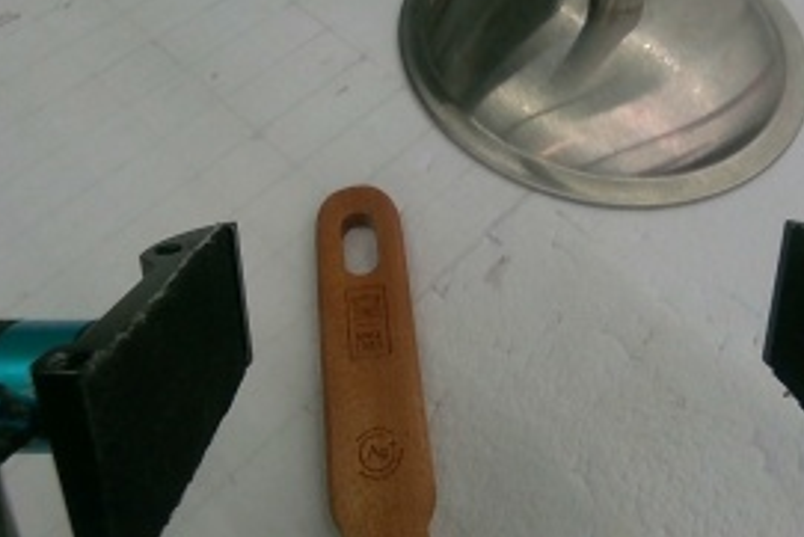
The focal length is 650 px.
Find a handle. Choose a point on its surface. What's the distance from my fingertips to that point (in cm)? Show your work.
Where the fingertips would meet: at (489, 268), depth ≈ 11.2 cm
Handle: at (381, 473), depth ≈ 14.8 cm
Forward = object depth - fingertip depth = 14.8 - 11.2 = 3.6 cm
Right of the fingertips ≈ -2.2 cm
Down from the fingertips ≈ 4.9 cm
Total distance = √(forward² + right² + down²) = √(3.6² + (-2.2)² + 4.9²) = 6.5 cm
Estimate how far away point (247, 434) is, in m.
0.16
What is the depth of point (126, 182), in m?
0.20
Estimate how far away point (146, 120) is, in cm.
21.0
